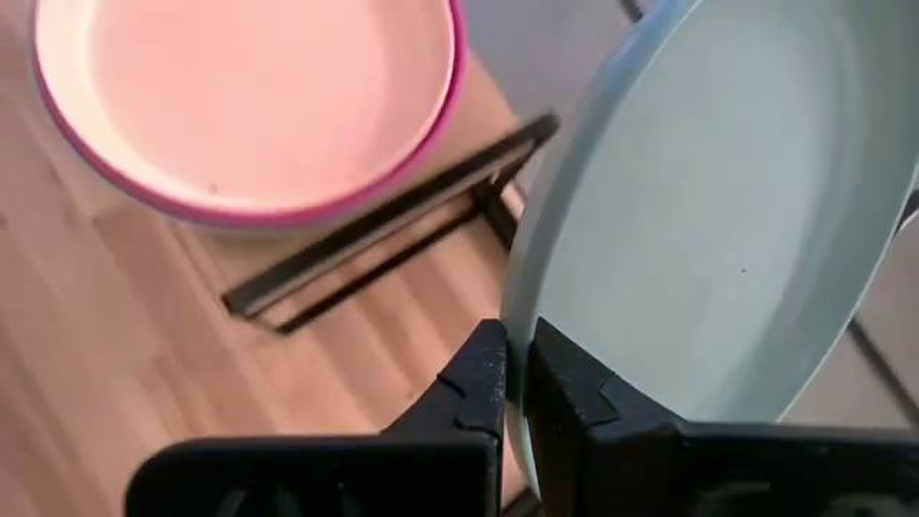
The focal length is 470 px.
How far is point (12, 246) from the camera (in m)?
0.339
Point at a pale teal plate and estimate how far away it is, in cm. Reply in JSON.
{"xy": [722, 187], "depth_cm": 15.4}
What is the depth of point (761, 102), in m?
0.145
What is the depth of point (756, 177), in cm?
16.1
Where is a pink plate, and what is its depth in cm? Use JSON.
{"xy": [253, 109], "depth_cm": 23.4}
